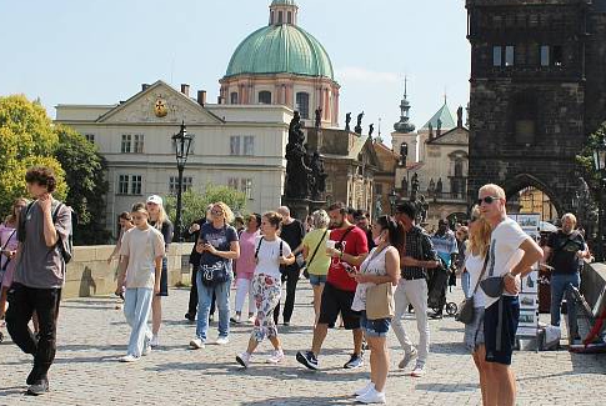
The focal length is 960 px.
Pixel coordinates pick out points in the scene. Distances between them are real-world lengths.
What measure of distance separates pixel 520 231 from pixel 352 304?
3.08m

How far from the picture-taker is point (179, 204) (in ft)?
82.8

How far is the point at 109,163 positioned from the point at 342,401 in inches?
2596

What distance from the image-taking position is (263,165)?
6929cm

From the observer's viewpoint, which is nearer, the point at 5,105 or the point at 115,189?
the point at 5,105

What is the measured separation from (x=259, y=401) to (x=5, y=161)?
146 ft

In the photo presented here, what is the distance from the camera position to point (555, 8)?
61453mm

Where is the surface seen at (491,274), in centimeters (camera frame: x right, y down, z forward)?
(129, 49, 651)

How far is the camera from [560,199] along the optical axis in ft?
198

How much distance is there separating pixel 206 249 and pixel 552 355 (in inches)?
172

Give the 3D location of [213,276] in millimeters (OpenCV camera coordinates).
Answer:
(-1090, 895, 11787)

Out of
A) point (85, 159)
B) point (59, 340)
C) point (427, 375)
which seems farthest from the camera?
point (85, 159)

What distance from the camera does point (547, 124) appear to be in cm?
6094

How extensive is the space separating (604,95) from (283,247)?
58.9 metres

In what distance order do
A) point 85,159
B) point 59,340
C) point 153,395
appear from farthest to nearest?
point 85,159 → point 59,340 → point 153,395

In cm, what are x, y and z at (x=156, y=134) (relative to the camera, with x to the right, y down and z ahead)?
(-1076, -509, 7135)

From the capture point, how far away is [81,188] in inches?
2581

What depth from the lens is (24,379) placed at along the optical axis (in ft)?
29.1

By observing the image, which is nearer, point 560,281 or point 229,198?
point 560,281

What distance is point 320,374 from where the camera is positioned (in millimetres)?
9752

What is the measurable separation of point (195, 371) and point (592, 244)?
2379 cm

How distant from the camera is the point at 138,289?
10279 millimetres

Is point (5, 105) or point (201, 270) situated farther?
point (5, 105)
